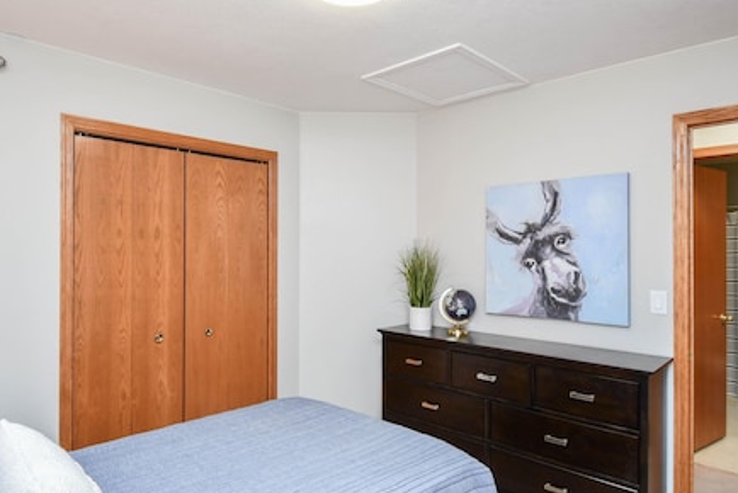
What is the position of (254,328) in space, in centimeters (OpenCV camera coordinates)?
(-79, 56, 349)

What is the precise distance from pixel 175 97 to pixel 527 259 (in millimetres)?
2371

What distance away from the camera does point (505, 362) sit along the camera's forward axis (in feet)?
9.56

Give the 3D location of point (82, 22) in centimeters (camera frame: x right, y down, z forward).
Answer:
(-130, -101, 226)

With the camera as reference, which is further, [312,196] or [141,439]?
[312,196]

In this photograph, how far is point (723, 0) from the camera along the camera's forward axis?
2202mm

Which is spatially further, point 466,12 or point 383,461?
point 466,12

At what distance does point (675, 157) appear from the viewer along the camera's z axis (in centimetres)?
278

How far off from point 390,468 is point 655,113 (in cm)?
231

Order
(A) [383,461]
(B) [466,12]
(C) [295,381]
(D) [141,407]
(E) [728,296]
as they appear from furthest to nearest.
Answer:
(E) [728,296] > (C) [295,381] > (D) [141,407] > (B) [466,12] > (A) [383,461]

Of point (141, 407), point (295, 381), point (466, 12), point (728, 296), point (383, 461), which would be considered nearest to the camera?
point (383, 461)

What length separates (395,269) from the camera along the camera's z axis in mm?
3894

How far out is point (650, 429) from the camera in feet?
8.26

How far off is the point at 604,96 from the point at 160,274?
9.02ft

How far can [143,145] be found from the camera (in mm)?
2898

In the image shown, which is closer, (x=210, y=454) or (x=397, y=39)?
(x=210, y=454)

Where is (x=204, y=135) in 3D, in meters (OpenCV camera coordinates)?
(-1.03, -0.70, 3.19)

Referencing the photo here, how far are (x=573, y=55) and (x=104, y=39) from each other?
2.39 meters

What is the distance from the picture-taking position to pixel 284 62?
2.79m

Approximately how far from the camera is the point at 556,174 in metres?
3.20

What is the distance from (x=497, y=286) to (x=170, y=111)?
231cm

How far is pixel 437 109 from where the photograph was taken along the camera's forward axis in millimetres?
3765

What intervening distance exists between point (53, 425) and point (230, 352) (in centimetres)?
109
